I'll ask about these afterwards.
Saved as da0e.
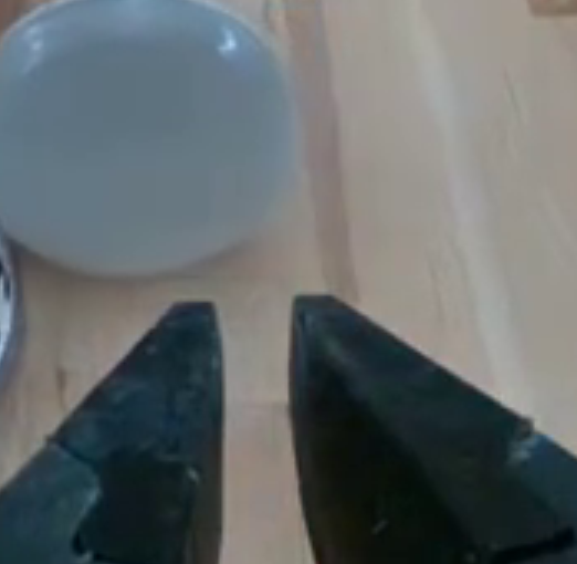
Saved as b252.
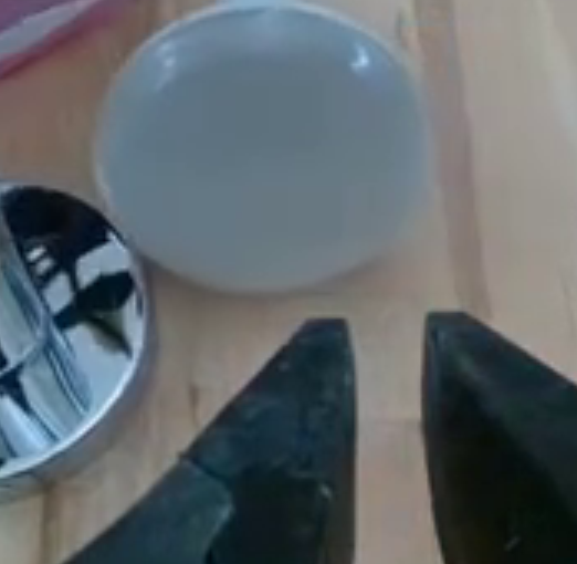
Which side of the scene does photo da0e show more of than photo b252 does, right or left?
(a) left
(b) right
(b) right
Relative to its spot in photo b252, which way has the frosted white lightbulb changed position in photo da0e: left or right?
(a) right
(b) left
(b) left
